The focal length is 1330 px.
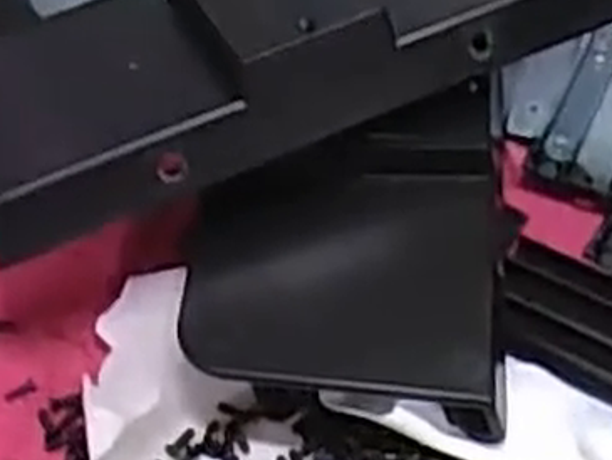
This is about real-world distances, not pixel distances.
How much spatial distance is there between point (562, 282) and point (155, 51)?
0.116 metres

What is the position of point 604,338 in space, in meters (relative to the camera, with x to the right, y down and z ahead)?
(0.072, 0.026, 0.319)

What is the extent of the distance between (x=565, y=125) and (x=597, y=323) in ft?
0.193

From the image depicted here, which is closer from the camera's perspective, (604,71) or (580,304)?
(580,304)

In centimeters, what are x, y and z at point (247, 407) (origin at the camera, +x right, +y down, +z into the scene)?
(-1.4, 4.1, 31.2)

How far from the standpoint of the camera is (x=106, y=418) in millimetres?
297

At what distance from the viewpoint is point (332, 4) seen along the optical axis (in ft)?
1.000

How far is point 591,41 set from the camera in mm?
373

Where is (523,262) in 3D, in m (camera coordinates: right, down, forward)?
(0.055, 0.008, 0.334)

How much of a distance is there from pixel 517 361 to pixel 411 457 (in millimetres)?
36

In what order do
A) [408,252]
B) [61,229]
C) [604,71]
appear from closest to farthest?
[61,229] < [408,252] < [604,71]

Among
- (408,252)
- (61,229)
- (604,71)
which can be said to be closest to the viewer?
(61,229)

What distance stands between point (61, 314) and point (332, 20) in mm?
101

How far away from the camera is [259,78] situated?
0.976 ft

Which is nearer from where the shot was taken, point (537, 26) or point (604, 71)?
point (537, 26)

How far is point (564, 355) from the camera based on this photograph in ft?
1.032

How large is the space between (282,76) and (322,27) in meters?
0.014

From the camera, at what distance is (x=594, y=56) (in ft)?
1.205

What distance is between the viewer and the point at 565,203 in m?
0.351

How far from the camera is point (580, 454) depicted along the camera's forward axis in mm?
294

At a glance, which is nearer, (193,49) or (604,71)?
(193,49)

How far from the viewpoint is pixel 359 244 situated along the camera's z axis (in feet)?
1.088
